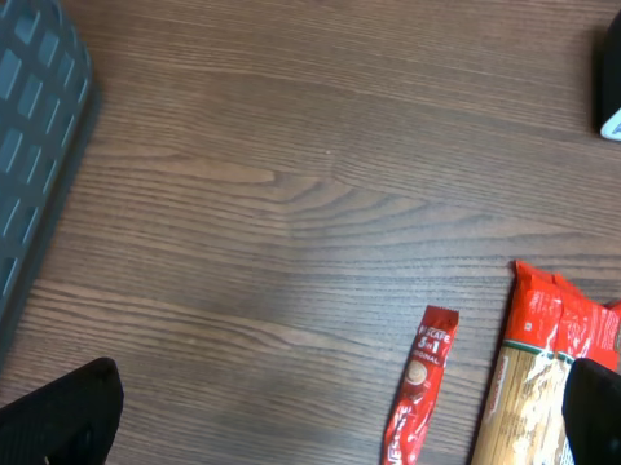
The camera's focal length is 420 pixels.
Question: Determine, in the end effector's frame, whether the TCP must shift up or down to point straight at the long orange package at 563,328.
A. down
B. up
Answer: A

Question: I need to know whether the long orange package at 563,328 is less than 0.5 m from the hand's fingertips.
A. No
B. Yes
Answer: B

